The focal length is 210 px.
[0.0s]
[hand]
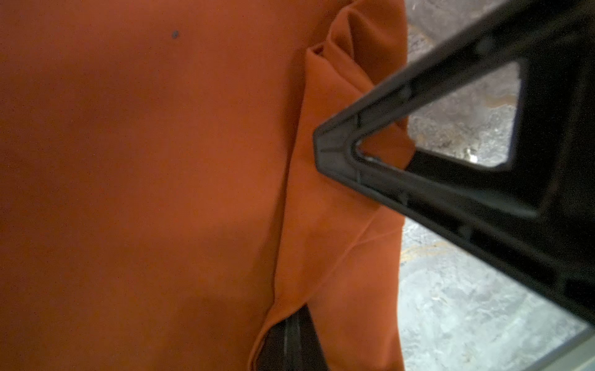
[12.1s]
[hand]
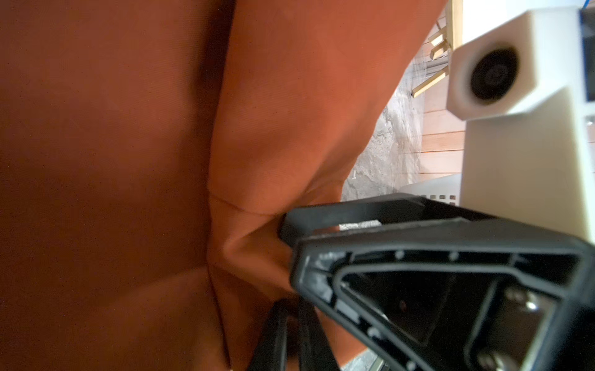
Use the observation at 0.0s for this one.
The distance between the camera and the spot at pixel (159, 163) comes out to 8.5 centimeters.
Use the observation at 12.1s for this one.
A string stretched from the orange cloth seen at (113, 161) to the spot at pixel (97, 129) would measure 0.8 centimeters.
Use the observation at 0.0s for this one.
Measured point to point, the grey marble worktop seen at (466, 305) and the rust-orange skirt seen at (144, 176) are 19.5 centimeters apart.
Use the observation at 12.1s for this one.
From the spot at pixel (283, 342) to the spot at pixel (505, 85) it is 11.6 centimeters.
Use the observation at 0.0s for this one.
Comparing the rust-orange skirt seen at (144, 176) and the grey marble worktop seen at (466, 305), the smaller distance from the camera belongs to the rust-orange skirt.
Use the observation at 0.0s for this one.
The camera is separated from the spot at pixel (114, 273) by 8.6 centimeters.
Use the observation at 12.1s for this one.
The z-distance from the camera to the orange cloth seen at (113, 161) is 6.0 centimeters.
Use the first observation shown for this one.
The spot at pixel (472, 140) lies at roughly 12.5 centimeters from the camera.
